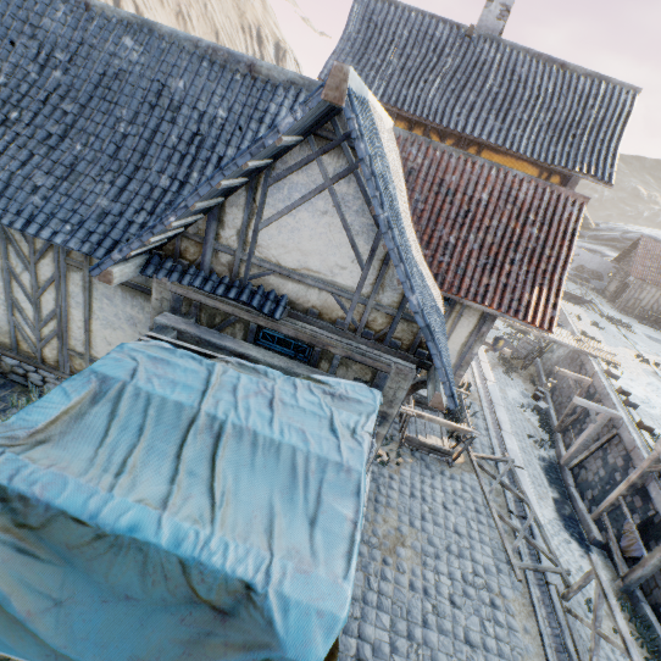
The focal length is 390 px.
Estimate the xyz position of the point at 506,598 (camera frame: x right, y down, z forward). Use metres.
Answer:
(3.12, 4.75, 6.64)

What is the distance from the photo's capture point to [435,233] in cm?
1011

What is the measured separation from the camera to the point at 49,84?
650 cm

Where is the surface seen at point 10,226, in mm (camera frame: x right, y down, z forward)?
(-4628, -1491, 5767)

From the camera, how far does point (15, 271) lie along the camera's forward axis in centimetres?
675

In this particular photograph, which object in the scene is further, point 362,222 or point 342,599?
point 362,222

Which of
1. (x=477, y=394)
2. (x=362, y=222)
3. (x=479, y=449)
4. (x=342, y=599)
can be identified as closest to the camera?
(x=342, y=599)

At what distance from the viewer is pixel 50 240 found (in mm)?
5715

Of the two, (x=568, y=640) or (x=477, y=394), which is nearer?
(x=568, y=640)

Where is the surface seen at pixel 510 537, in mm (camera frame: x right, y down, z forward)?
(3751, 4321, 7881)

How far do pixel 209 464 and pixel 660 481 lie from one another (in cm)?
1386

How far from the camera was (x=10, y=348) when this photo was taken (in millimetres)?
7505

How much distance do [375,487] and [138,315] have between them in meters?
5.62

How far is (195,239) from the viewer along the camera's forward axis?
5.66 meters

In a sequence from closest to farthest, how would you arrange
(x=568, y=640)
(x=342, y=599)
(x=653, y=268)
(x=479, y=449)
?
(x=342, y=599) < (x=568, y=640) < (x=479, y=449) < (x=653, y=268)

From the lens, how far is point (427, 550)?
23.0 ft

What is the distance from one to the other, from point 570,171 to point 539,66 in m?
3.97

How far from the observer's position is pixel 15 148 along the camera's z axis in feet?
20.2

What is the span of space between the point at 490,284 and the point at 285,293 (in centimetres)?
620

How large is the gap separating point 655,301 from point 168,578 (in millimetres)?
41019

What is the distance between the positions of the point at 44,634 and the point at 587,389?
21.3 metres

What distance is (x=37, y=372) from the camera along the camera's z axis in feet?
24.6

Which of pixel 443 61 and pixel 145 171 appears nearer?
pixel 145 171
